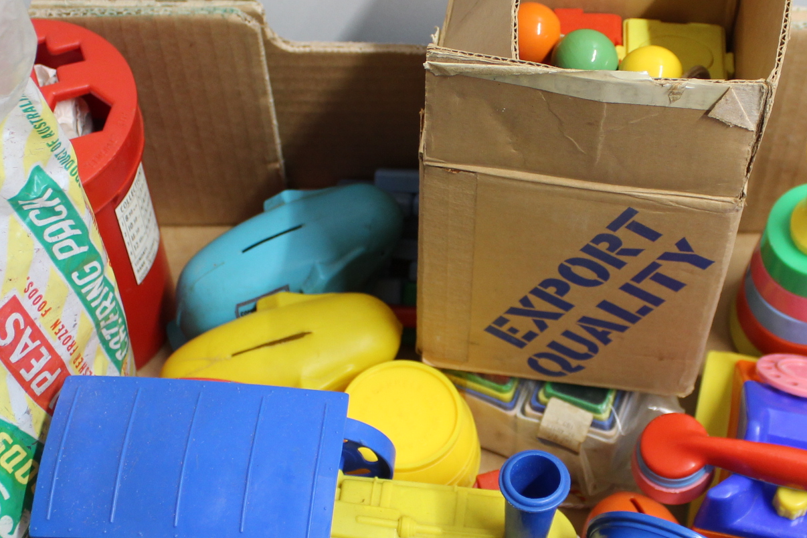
the red telephone handset z-depth	58.8 centimeters.
